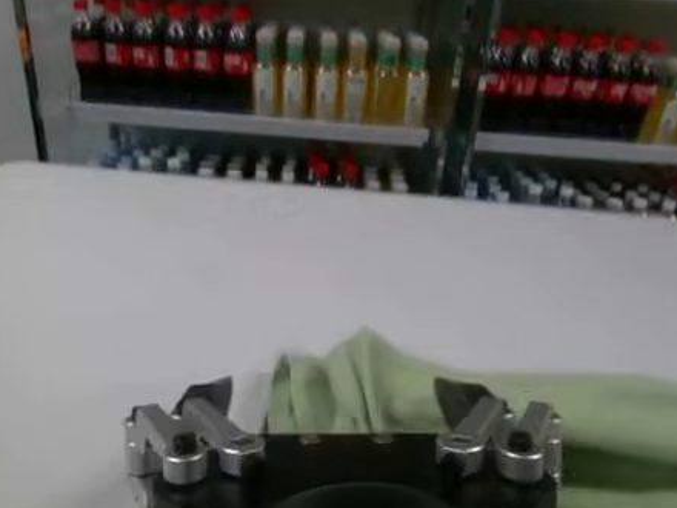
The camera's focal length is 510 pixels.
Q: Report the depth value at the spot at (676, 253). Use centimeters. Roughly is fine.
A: 52 centimeters
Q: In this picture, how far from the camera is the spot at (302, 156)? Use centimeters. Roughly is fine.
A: 143 centimeters
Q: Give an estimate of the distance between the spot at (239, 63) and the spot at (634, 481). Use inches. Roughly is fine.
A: 45 inches
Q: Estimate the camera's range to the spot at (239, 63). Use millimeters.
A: 1192 millimeters
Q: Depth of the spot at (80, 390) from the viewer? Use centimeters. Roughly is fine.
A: 28 centimeters
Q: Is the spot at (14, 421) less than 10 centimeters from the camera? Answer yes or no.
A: no
